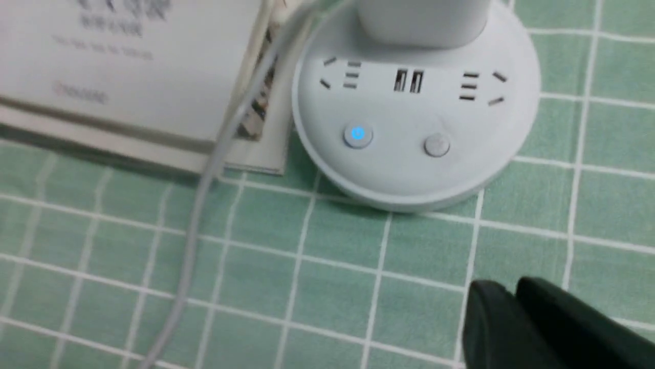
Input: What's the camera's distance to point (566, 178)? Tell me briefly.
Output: Looks like 25.9 centimeters.
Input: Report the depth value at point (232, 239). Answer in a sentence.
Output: The camera is 28.4 centimeters from point (232, 239).
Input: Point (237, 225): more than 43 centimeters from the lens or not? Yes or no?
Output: no
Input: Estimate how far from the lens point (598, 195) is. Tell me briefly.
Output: About 25.4 centimeters from the camera.
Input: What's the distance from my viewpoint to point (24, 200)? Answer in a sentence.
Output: It's roughly 31.9 centimeters from the lens.
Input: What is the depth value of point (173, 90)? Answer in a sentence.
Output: The depth is 27.0 centimeters.
